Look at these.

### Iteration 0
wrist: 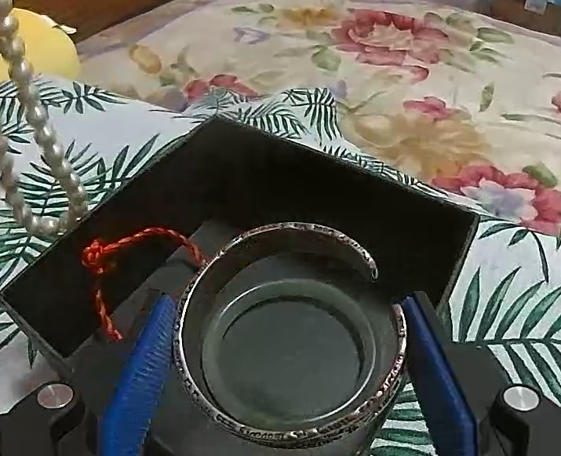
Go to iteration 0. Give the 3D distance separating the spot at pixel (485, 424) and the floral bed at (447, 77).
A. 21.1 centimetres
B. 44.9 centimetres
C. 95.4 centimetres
C. 95.4 centimetres

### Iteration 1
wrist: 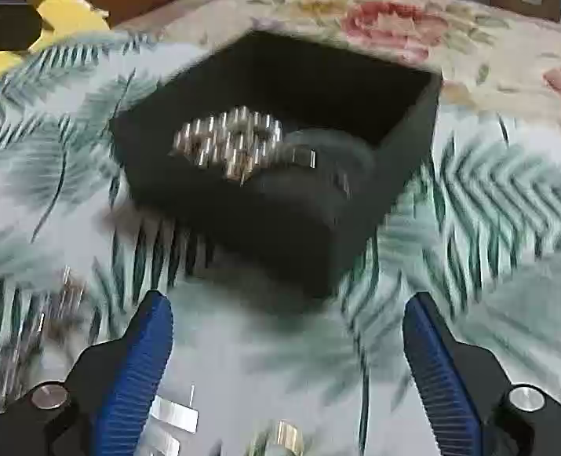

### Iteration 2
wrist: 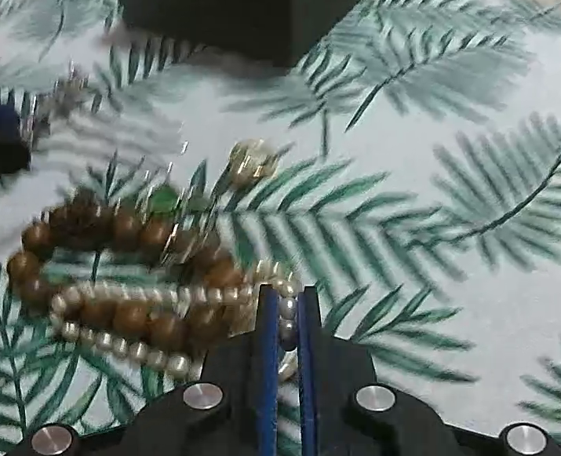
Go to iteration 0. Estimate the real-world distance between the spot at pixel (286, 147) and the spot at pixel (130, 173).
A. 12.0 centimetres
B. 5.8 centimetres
A. 12.0 centimetres
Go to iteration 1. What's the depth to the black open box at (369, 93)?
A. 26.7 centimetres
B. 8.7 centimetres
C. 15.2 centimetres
A. 26.7 centimetres
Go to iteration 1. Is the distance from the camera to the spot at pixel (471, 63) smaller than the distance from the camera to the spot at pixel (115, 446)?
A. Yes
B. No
B. No
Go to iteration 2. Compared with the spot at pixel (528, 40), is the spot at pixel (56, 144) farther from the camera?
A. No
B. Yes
A. No
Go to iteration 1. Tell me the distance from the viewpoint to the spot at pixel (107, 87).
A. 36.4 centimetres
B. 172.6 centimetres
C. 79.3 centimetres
A. 36.4 centimetres
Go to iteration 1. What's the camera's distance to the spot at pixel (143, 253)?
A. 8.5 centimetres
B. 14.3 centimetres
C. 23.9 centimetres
C. 23.9 centimetres
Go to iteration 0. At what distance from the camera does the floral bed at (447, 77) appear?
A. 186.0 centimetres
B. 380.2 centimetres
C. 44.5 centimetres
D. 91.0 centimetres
D. 91.0 centimetres
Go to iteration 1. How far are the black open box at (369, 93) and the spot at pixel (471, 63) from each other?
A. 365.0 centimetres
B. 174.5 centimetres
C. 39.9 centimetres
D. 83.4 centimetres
D. 83.4 centimetres
